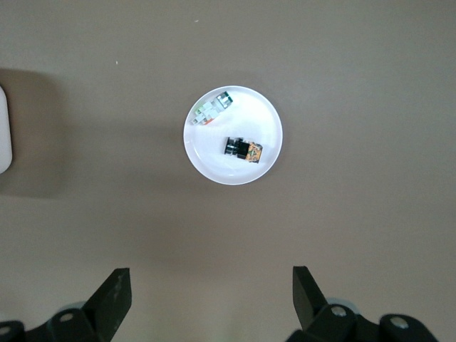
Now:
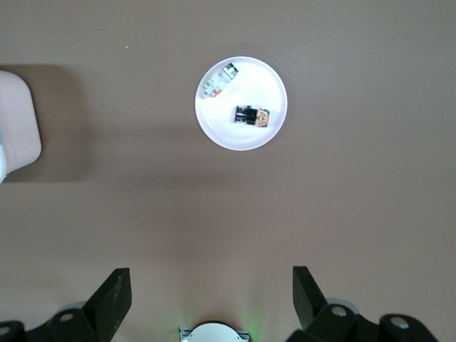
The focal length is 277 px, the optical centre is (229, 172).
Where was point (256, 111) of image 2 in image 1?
[248, 145]
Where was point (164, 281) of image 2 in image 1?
[132, 314]
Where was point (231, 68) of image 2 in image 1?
[226, 97]
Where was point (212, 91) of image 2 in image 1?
[203, 119]
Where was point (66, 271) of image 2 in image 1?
[25, 294]
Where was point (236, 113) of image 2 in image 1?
[227, 145]
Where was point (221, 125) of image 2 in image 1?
[210, 156]
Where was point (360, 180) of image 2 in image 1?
[352, 228]
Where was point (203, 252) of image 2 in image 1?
[177, 288]
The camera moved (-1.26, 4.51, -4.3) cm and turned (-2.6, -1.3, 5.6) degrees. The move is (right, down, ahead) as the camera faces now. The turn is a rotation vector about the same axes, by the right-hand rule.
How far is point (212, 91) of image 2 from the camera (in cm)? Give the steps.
Match in image 1: (203, 119)
Lens distortion: small
Corrected for the turn = (203, 119) rotated by (2.6, 1.3, -5.6) degrees = (203, 109)
Shift in y = 109 - 91 = 18 px
Pixels from centre = 109 - 172 = -63 px
Depth = (focal length · move down - pixels from centre · move ahead) / shift = (277 · 4.51 - (-63) · (-4.3)) / 18 = (1249.27 - 270.9) / 18 = 978.37 / 18 = 54.4 cm
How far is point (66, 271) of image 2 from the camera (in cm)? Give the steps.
Match in image 1: (25, 294)
Lens distortion: small
Corrected for the turn = (25, 294) rotated by (2.6, 1.3, -5.6) degrees = (50, 296)
Shift in y = 296 - 271 = 25 px
Pixels from centre = 296 - 172 = 124 px
Depth = (focal length · move down - pixels from centre · move ahead) / shift = (277 · 4.51 - 124 · (-4.3)) / 25 = (1249.27 - (-533.2)) / 25 = 1782.47 / 25 = 71.3 cm
